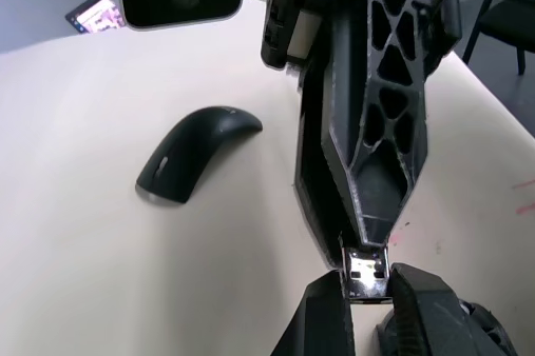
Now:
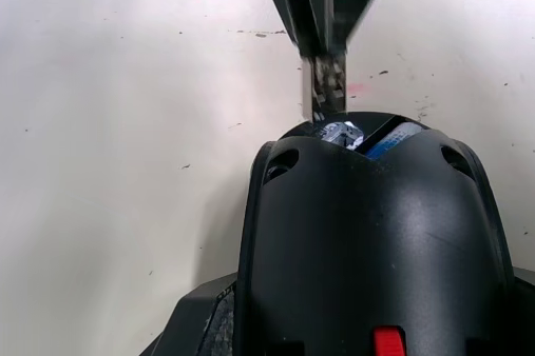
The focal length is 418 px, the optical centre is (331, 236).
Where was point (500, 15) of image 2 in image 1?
[463, 166]
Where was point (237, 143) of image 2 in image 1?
hidden
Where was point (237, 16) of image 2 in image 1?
hidden
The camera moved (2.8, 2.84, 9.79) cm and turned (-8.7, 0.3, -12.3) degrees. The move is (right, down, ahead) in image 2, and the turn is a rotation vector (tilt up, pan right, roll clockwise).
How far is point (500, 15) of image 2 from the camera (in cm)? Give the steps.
Same point in image 1: (463, 166)
Lens distortion: small
Corrected for the turn = (463, 166) rotated by (8.7, -0.3, 12.3) degrees = (484, 130)
Disparity in y = 130 - 15 = 115 px
Pixels from centre = 130 - 236 = -106 px
Depth = (focal length · move down - pixels from centre · move ahead) / disparity = (418 · 2.84 - (-106) · 9.79) / 115 = (1187.12 - (-1037.74)) / 115 = 2224.86 / 115 = 19.3 cm
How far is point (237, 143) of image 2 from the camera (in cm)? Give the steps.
Same point in image 1: hidden, so can't triangulate
Depth by eye ≈ 14.5 cm
